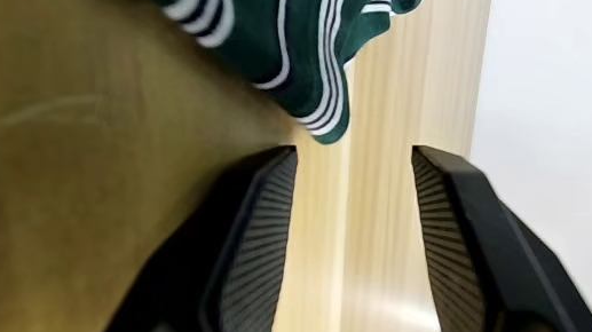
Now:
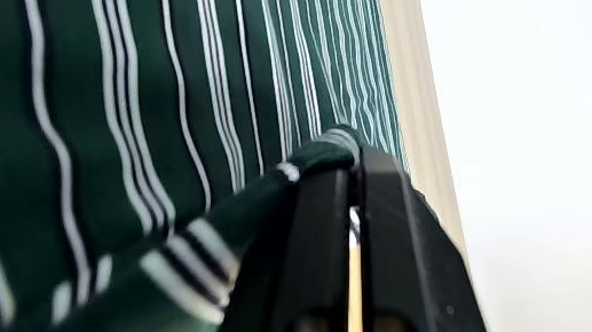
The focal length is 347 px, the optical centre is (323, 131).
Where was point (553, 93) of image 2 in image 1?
out of view
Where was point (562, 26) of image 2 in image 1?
out of view
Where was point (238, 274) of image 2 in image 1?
on the gripper
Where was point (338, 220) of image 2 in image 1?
on the gripper
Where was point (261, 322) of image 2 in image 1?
on the gripper
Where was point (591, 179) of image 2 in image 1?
out of view
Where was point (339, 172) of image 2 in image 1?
on the gripper
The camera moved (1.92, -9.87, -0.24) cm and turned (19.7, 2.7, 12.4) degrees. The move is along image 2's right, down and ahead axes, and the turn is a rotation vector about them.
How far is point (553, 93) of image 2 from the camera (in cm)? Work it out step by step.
Same point in image 1: out of view, so can't triangulate
Estimated depth ≈ 58.2 cm
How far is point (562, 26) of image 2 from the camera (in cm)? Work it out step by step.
Same point in image 1: out of view, so can't triangulate
Estimated depth ≈ 56.8 cm
